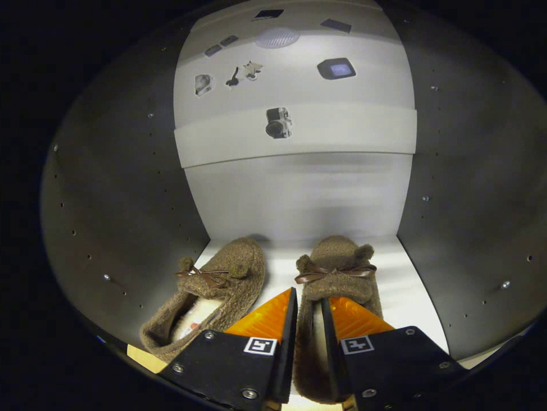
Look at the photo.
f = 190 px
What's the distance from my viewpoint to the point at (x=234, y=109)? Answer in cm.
Approximately 20.8 cm
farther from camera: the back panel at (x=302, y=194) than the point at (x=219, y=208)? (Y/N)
N
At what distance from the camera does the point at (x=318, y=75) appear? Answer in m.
Approximately 0.168 m
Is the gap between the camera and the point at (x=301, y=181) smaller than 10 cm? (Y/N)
N
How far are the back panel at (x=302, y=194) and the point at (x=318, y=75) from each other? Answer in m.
Approximately 0.183 m
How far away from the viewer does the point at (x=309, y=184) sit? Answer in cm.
Approximately 23.6 cm
